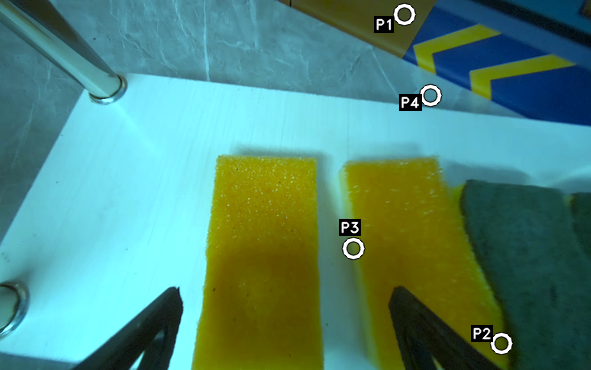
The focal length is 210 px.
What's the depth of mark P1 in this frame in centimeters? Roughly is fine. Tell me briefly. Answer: About 28 cm.
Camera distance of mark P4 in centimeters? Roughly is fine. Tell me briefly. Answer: Its depth is about 28 cm.
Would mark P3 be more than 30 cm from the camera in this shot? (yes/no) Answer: No
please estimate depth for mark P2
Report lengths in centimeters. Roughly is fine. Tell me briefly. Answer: Maybe 11 cm.
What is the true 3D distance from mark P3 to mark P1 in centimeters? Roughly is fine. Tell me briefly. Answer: Best guess: 32 cm.
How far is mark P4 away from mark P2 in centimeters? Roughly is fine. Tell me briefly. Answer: Just about 26 cm.
